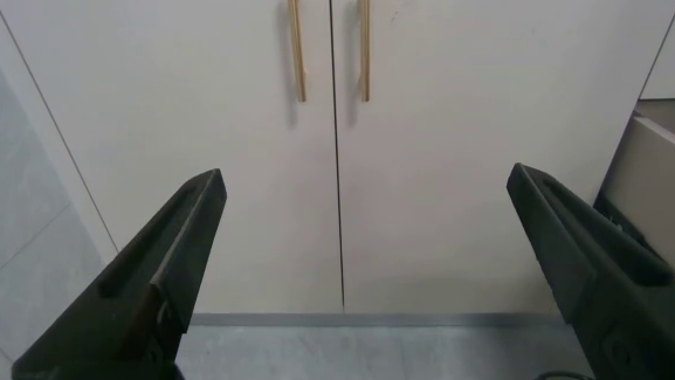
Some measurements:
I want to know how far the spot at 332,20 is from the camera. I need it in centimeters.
About 46.9 cm from the camera.
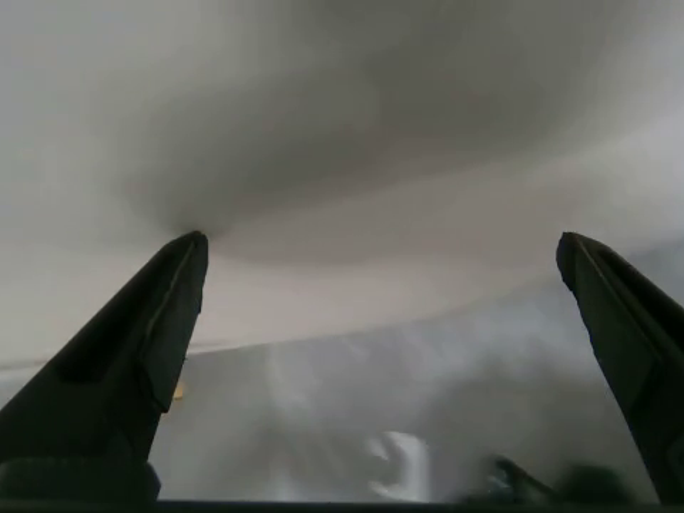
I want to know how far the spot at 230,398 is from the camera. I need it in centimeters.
About 91.3 cm from the camera.
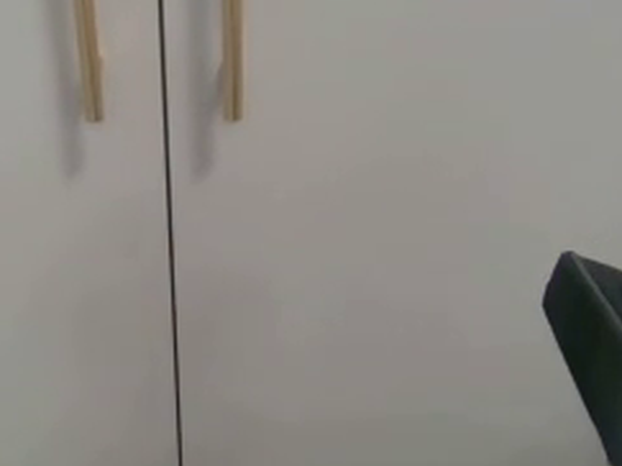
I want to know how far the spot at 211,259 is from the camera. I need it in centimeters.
About 58.2 cm from the camera.
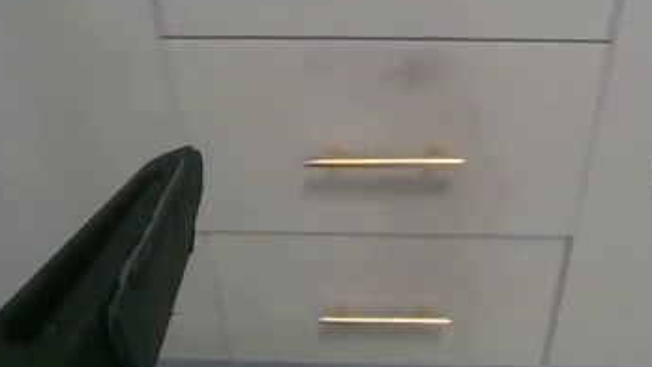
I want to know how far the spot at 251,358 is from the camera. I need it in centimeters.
About 81.6 cm from the camera.
